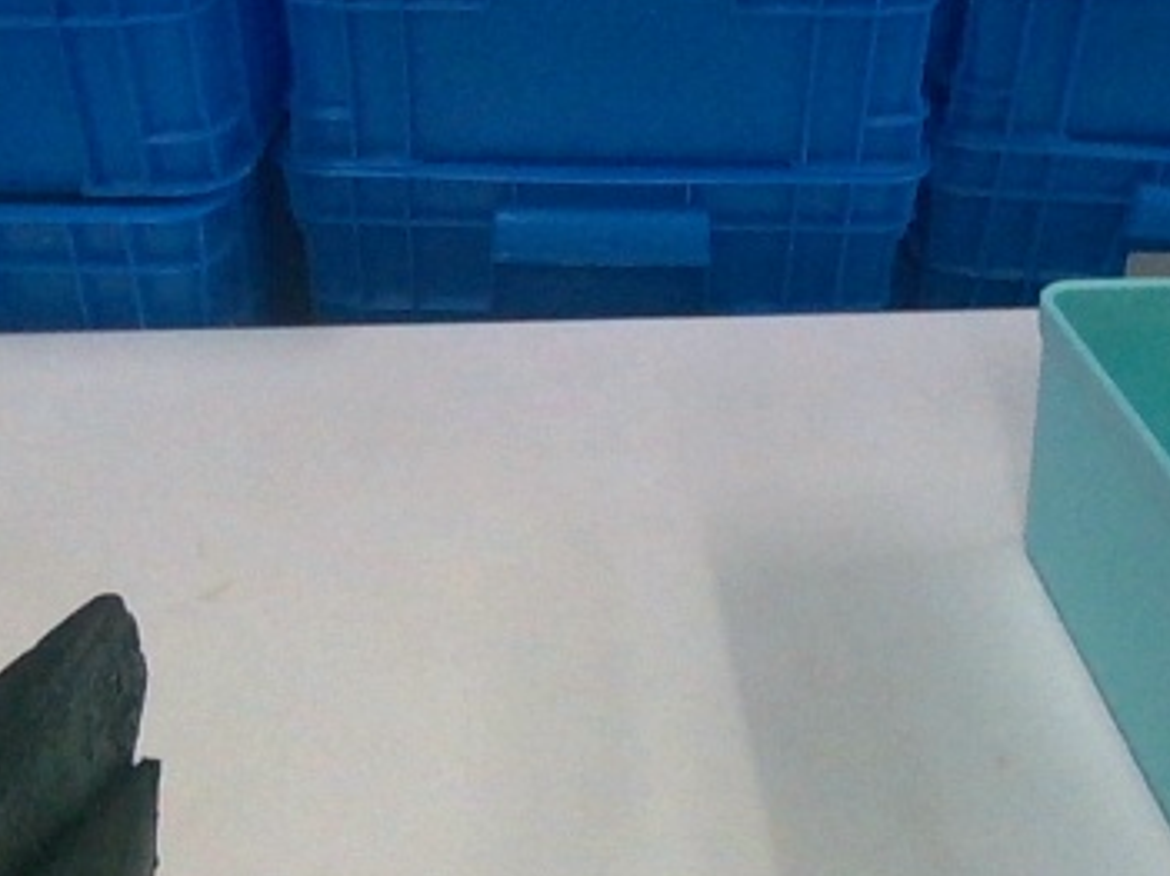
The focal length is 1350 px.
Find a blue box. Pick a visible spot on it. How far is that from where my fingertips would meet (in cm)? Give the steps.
Where the fingertips would meet: pixel (701, 613), depth ≈ 10.0 cm
Blue box: pixel (448, 241), depth ≈ 65.8 cm
Ahead = object depth − fingertip depth = 65.8 − 10.0 = 55.8 cm
Right of the fingertips ≈ -7.5 cm
Down from the fingertips ≈ -5.6 cm
Straight-line distance = √(ahead² + right² + down²) = √(55.8² + (-7.5)² + (-5.6)²) = 56.6 cm
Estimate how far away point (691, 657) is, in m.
0.437
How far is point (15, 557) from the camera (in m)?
0.482
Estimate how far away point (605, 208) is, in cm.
64.7
